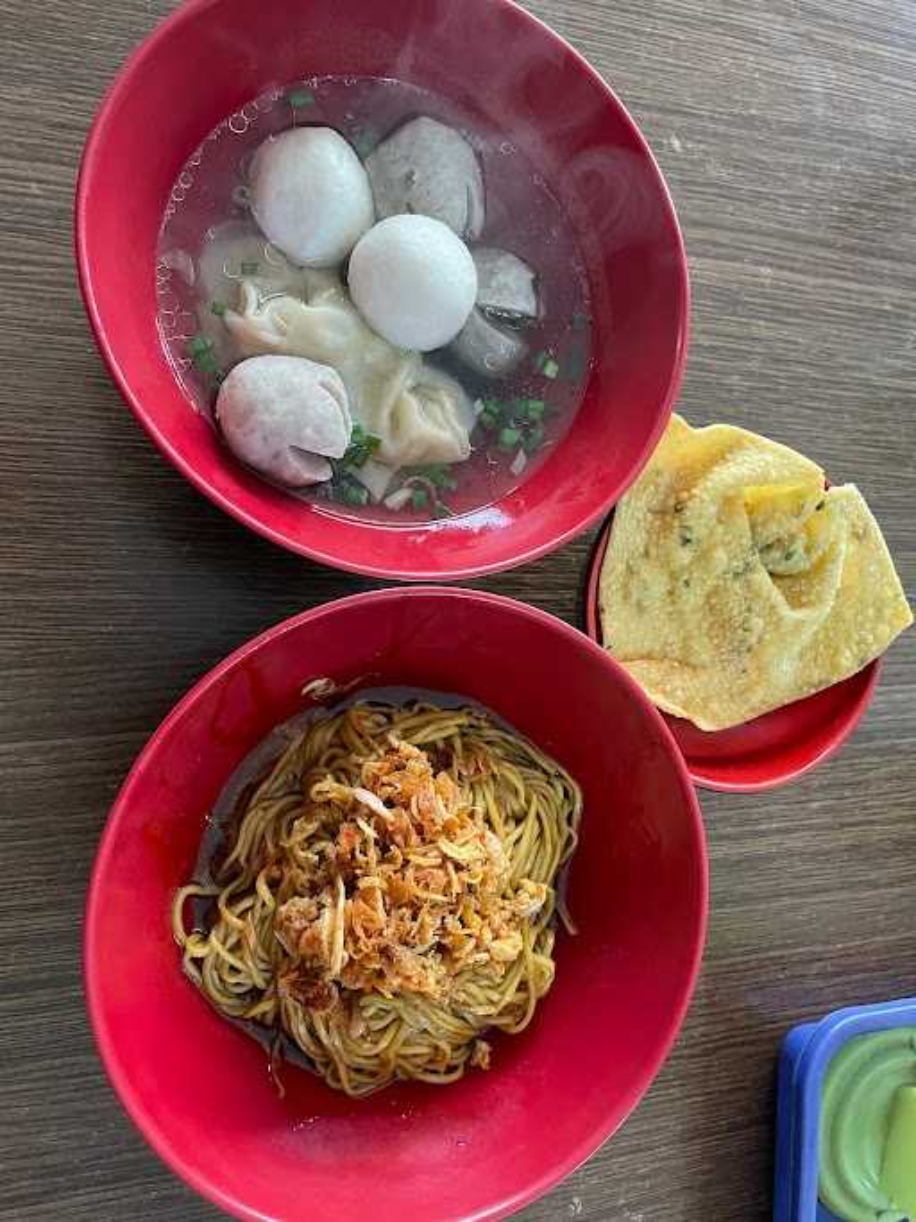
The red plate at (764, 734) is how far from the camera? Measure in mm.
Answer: Maybe 547 mm.
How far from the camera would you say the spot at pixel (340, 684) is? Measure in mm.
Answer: 487 mm or so.
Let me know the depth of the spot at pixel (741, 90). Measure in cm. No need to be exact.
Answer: It's about 56 cm away.
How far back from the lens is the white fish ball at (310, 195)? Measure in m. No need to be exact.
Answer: Roughly 0.49 m.
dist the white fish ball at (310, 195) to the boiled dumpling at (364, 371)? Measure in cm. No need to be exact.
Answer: It's about 5 cm.
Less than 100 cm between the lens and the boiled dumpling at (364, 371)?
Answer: Yes.
